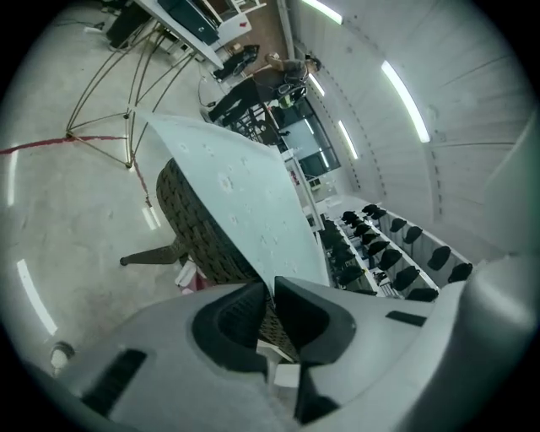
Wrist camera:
[request] Estimate depth: the spot at pixel (365,143). Use feet.
[reply] 9.2
[request] How much distance lies between the spot at pixel (365,143) and the spot at pixel (372,172), point to point, in feet?
[reply] 2.8
[request] Find the real distance, not the image one, between the spot at pixel (157,228) and the spot at pixel (351,116). Use feet.
[reply] 15.0
